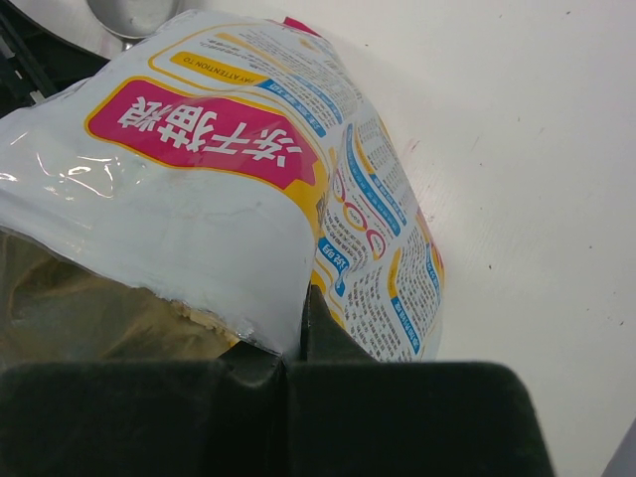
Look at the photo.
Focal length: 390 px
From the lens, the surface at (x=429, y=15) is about 39.1 cm away.
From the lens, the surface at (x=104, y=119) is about 13.6 cm away.
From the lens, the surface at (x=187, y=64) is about 16.2 cm away.
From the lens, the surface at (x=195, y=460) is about 3.3 cm away.
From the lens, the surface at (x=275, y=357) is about 8.2 cm away.
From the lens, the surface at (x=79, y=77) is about 31.5 cm away.
